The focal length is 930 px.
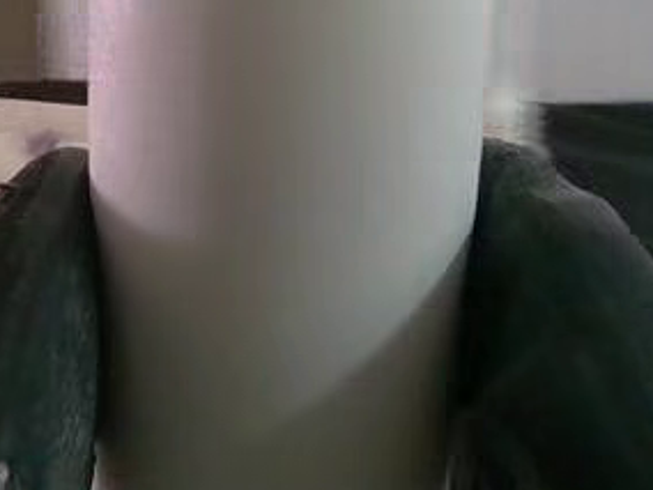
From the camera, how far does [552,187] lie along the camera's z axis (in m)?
0.078

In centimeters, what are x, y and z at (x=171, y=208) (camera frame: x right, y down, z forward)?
(-1.2, -0.3, 7.0)

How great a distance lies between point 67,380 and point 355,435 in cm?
2.4

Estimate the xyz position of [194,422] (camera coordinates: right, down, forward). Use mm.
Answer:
(-11, 14, 77)

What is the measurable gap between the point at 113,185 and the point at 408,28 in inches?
1.04

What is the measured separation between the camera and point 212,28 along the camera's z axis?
0.066 meters

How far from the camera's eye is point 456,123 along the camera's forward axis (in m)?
0.073

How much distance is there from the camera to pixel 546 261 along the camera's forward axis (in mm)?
72

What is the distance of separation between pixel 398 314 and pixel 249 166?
0.017 m

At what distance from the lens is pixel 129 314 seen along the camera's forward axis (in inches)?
2.97

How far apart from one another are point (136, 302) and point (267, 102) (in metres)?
0.020

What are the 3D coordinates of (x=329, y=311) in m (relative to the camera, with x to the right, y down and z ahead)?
(0.000, 0.005, 0.073)

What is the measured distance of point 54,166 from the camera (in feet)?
0.265

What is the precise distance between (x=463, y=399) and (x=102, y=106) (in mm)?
38

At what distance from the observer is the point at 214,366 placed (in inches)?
2.93

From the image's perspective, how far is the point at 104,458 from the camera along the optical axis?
0.276 feet

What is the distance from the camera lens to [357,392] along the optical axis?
7.6 cm
